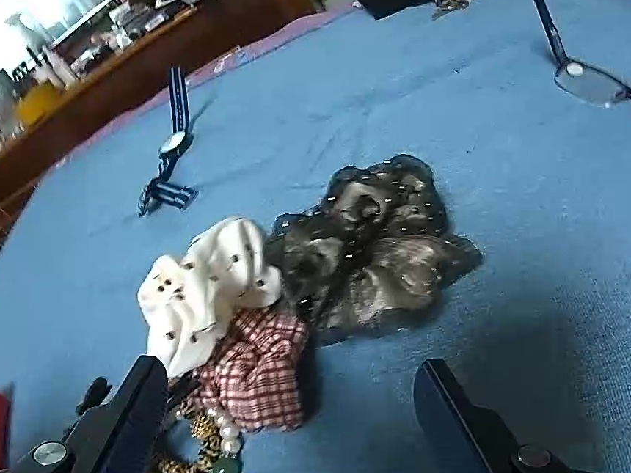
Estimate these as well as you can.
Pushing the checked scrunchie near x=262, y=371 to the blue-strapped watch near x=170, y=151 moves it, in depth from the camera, farther
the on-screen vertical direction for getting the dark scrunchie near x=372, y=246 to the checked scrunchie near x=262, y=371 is down
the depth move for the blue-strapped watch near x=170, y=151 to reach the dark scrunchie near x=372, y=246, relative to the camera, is closer
